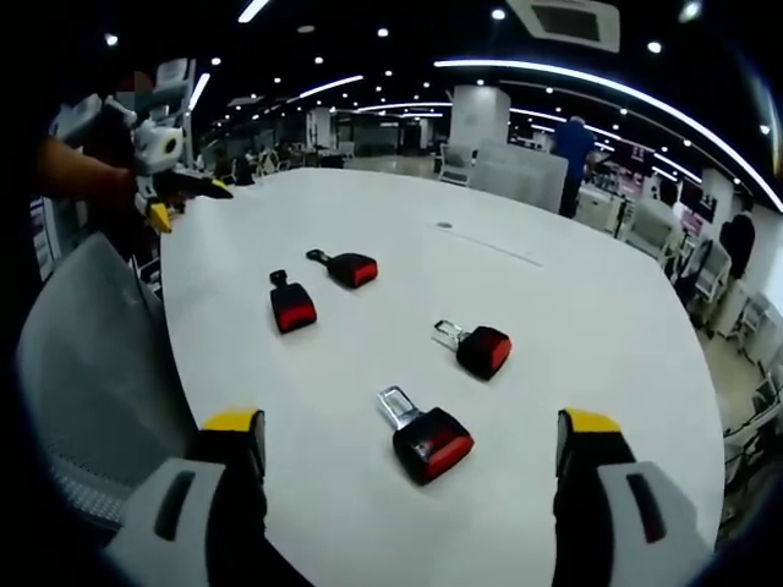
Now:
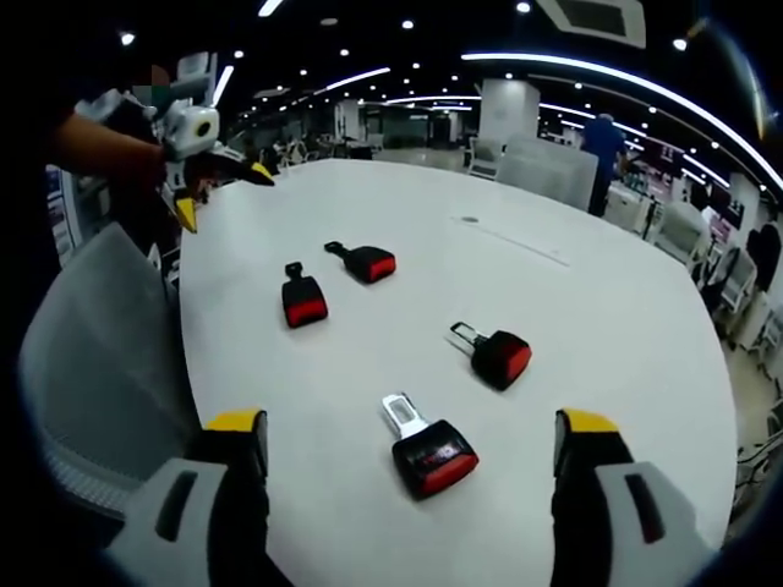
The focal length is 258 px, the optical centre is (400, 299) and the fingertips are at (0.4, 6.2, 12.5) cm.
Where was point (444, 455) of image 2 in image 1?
[443, 439]
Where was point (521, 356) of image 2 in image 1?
[502, 348]
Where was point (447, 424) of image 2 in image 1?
[441, 411]
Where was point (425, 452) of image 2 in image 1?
[424, 438]
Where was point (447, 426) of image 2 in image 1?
[441, 412]
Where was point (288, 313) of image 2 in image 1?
[278, 319]
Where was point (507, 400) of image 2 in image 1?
[492, 388]
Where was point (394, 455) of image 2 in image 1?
[394, 444]
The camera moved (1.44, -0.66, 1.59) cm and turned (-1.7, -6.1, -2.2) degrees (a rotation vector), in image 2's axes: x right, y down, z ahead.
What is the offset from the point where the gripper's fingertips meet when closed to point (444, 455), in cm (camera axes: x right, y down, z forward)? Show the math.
Same point in image 1: (443, 439)
Lens distortion: too large to triangulate
Depth by eye: about 14.6 cm
Right of the camera: about 2.9 cm
Down from the camera: about 10.3 cm
From the fingertips = (right, down, depth) - fingertips = (2.9, 10.3, 14.6) - (0.4, 6.2, 12.5) = (2.5, 4.1, 2.1) cm
If I closed now, would that point be between the fingertips? no
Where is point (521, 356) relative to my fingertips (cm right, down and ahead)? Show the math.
Same point in image 1: (502, 348)
Lens distortion: too large to triangulate
Depth by eye: about 21.3 cm
Right of the camera: about 11.0 cm
Down from the camera: about 5.2 cm
From the fingertips = (right, down, depth) - fingertips = (11.0, 5.2, 21.3) - (0.4, 6.2, 12.5) = (10.6, -1.0, 8.8) cm
If I closed now, would that point be between the fingertips? no
